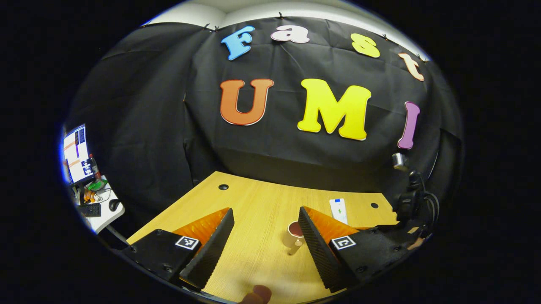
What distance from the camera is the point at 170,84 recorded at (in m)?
0.511

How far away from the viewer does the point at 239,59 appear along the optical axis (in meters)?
0.615

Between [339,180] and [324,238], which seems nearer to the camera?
[324,238]

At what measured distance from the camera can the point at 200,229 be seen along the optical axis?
8.4 centimetres

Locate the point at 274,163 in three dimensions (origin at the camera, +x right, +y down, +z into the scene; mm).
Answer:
(22, 50, 687)

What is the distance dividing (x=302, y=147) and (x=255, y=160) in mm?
251

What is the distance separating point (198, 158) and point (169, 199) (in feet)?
1.230

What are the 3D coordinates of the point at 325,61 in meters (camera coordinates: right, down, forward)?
(0.296, -0.563, 0.504)

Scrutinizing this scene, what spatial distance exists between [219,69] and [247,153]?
0.623 metres

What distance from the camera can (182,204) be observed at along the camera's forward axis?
1.438 ft

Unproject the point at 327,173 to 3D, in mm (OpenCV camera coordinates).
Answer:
(293, 109, 637)

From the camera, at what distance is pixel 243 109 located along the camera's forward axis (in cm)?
66.3

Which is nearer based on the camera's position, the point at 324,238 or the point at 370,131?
the point at 324,238

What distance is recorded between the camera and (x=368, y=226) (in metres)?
0.381

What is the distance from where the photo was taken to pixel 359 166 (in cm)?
57.9

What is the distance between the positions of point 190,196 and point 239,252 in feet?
1.164

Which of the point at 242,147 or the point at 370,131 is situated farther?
the point at 242,147

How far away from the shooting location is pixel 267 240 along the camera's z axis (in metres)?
0.353

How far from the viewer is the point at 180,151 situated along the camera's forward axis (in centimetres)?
68.9

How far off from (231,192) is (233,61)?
853 millimetres

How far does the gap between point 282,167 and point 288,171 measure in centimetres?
4.0
